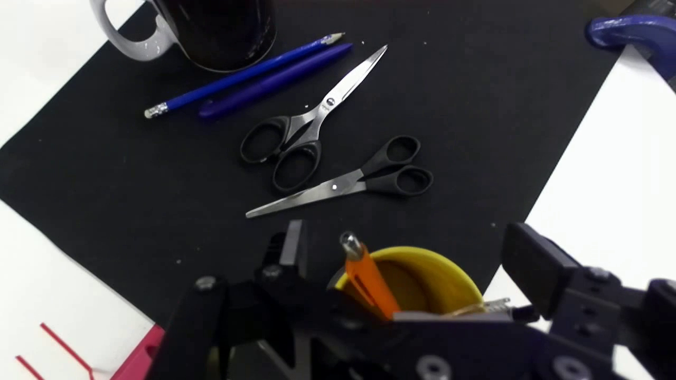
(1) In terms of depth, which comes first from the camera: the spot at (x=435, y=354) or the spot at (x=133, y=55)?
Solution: the spot at (x=435, y=354)
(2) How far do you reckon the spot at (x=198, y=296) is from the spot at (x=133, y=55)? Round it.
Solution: 25 cm
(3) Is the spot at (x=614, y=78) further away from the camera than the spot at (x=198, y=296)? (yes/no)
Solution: yes
